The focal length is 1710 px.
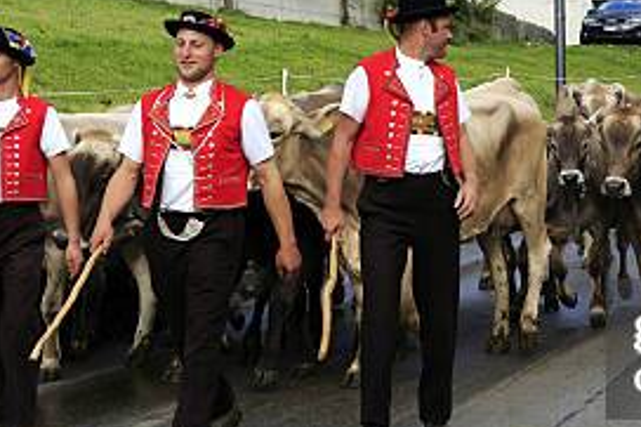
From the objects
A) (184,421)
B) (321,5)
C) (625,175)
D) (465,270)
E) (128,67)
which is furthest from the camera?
(321,5)

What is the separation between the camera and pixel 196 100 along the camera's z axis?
753cm

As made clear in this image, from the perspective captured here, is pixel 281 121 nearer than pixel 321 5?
Yes

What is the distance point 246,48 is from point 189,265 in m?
18.6

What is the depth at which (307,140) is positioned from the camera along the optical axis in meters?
10.2

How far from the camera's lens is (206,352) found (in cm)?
749

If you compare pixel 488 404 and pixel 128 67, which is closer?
pixel 488 404

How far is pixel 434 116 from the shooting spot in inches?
306

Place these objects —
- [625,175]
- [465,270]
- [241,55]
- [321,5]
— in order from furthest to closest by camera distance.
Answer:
[321,5]
[241,55]
[465,270]
[625,175]

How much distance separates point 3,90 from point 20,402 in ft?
4.69

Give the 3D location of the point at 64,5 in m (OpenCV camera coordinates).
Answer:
(-3.83, -3.12, 26.21)

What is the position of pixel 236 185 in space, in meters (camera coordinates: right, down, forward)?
(-0.36, -0.12, 7.54)

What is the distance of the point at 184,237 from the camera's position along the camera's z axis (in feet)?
24.5

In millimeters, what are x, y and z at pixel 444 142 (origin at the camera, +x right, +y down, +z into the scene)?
(562, -322, 7790)

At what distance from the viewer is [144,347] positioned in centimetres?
1063

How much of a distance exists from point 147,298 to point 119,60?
10422 mm

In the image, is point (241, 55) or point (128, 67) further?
point (241, 55)

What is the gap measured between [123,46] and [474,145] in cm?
1229

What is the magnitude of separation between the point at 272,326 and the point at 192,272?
256 centimetres

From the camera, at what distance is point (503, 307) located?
1084cm

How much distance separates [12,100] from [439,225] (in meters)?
2.06

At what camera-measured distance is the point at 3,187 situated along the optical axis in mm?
7947

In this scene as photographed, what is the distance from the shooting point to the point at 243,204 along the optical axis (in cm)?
759
